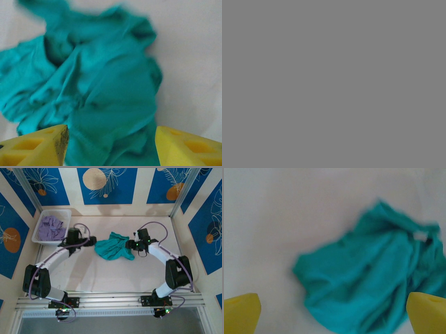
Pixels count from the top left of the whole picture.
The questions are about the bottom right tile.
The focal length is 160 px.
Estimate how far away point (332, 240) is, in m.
0.295
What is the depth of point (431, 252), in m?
0.283
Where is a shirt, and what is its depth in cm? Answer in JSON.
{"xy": [375, 278], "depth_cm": 23.1}
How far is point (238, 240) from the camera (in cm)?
22.9
